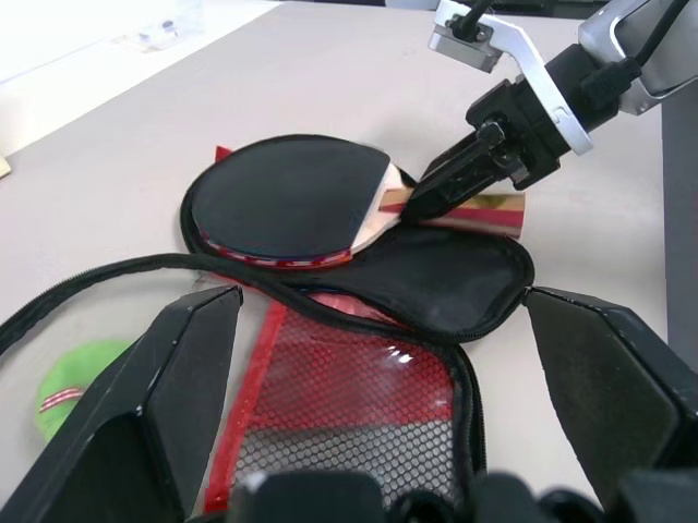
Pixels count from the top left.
### In this image, which is closer: pixel column 359, row 410 or the unzipped case at pixel column 436, row 287? Tell me briefly.
Pixel column 359, row 410, it seems.

### Which is nearer to us in this shot, pixel column 431, row 485 or pixel column 346, row 233? Tell me briefly.
Pixel column 431, row 485 is in front.

### Which object lies further away from the lens, pixel column 64, row 131 or pixel column 363, row 328? Tell me briefly.
That's pixel column 64, row 131.

